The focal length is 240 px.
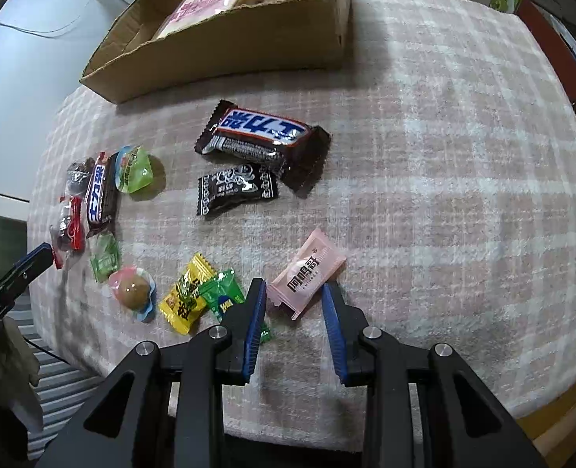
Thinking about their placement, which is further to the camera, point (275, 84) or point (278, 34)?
point (275, 84)

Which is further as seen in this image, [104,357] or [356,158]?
[104,357]

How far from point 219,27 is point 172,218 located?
0.13 meters

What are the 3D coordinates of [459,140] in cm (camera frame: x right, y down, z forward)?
(10.6, -5.7, 11.4)

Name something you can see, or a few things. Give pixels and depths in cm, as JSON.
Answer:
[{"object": "checked cloth", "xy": [467, 197], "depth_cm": 11.0}, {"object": "cardboard box", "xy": [228, 52], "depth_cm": 12.6}, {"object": "pink wrapper", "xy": [308, 273], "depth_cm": 12.3}]

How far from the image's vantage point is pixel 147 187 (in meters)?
0.17

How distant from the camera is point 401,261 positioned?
116 millimetres

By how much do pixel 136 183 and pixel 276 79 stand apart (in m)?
0.13

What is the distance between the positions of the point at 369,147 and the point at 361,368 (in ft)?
0.37

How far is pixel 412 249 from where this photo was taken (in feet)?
0.38

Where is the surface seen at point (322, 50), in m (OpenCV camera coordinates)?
(0.022, -0.116, 0.120)

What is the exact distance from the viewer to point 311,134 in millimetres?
124

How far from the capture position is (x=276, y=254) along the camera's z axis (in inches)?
5.24

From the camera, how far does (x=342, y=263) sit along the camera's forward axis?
122 mm

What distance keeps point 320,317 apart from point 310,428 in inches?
3.13

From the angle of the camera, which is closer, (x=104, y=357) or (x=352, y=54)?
(x=352, y=54)

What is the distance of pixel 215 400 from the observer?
0.05m

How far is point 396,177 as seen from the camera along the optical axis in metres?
0.12
